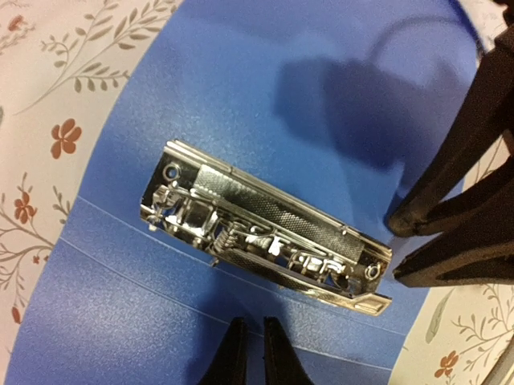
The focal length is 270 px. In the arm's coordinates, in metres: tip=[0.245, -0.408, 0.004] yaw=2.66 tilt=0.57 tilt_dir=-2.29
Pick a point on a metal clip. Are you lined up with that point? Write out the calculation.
Metal clip: at (266, 233)
Spot straight below the gripper: (254, 326)
Offset right in the picture: about 0.002 m
Offset up in the picture: about 0.036 m
Picture right, in the arm's axes = (cos(yaw), sin(yaw)) = (cos(2.66), sin(2.66)) = (-0.886, 0.463)
Picture up, in the arm's axes = (-sin(yaw), cos(yaw)) = (-0.463, -0.886)
Move = offset right * picture right + offset up * picture up = 0.002 * (-0.886, 0.463) + 0.036 * (-0.463, -0.886) = (-0.018, -0.031) m
Goal = tip + move = (0.245, -0.408) + (-0.018, -0.031) = (0.227, -0.439) m
Distance to move = sqrt((-0.018)^2 + (-0.031)^2) = 0.036 m
Lined up (within 0.02 m)? 0.036 >= 0.02, so no
